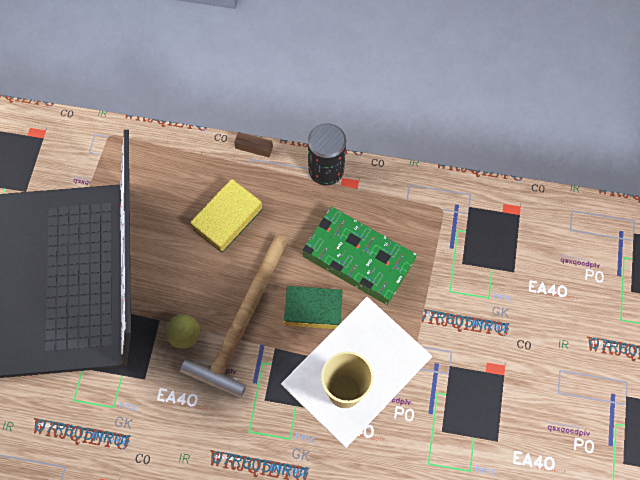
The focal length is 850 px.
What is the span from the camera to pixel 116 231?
1504mm

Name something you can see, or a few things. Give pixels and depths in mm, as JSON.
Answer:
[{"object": "hammer", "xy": [237, 329], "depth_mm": 1427}, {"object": "can", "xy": [326, 154], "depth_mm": 1438}]

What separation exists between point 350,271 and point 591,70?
1.37 metres

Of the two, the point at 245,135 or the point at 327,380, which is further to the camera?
the point at 245,135

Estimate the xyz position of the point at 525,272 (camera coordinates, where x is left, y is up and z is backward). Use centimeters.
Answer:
(-36.3, -5.7, -149.4)

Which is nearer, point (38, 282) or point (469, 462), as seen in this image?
point (469, 462)

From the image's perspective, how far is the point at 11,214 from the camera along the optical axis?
151.4cm

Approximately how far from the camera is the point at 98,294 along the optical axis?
1462 mm

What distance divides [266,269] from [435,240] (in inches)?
12.10

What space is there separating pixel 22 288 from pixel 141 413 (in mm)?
306

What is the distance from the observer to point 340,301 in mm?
1437

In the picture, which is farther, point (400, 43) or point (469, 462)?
point (400, 43)

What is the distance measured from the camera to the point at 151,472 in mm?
1368

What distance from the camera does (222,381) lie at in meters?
1.40

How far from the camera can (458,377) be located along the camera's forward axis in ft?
4.68

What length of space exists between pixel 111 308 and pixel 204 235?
20.2 cm

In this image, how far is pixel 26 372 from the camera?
1.41m

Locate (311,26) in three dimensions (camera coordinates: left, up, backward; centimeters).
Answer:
(2.5, 63.4, -251.3)
